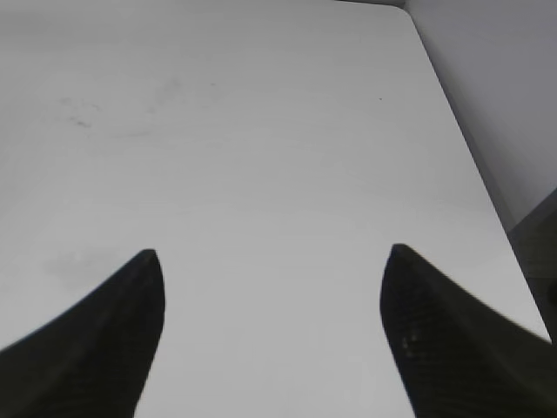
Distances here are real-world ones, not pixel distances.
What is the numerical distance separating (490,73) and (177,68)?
1.182 feet

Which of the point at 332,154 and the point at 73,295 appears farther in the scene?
the point at 332,154

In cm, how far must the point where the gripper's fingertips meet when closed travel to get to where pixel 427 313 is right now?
4.3

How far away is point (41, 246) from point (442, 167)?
14.92 inches

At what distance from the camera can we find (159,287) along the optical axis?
0.381ft

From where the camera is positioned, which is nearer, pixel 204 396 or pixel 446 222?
pixel 204 396

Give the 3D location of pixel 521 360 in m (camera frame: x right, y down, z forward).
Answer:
(0.039, 0.027, 0.069)

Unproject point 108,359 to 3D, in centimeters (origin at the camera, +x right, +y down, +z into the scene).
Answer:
(-3.3, 3.2, 8.3)

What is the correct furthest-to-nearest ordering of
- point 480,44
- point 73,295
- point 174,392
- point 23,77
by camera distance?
point 480,44, point 23,77, point 73,295, point 174,392

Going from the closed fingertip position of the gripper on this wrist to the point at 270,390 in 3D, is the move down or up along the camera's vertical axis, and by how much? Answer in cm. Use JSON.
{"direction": "down", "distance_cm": 11.0}

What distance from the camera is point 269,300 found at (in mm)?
334

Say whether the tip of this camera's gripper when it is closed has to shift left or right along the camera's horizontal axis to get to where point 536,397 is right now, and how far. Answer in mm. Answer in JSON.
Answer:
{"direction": "right", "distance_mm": 36}

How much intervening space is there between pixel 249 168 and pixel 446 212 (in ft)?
0.637

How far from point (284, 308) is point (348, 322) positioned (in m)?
0.051

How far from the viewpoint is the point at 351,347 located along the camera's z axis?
31.9 cm

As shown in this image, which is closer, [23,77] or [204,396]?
[204,396]

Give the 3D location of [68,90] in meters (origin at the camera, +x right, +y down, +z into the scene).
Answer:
(-0.223, -0.108, 0.453)

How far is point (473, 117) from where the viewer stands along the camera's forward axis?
1.704ft

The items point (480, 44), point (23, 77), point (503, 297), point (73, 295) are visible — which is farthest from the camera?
point (480, 44)

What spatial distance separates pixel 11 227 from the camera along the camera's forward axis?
348mm

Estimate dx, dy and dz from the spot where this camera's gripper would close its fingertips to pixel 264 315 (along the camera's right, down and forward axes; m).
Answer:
(-0.011, 0.068, 0.205)

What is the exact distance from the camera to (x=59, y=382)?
6.4 cm

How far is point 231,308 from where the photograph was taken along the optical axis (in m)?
0.327

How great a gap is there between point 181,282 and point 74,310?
0.256 metres

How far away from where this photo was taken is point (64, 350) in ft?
0.238

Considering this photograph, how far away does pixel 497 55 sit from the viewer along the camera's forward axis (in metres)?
0.485
